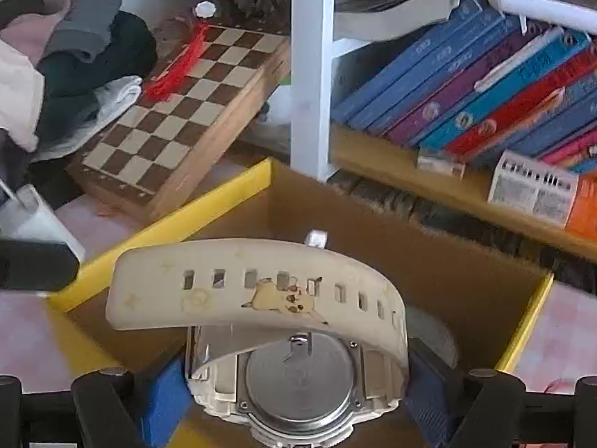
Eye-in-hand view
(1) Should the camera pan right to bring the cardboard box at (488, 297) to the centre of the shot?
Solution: Yes
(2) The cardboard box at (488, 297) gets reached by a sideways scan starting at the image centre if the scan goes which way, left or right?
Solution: Right
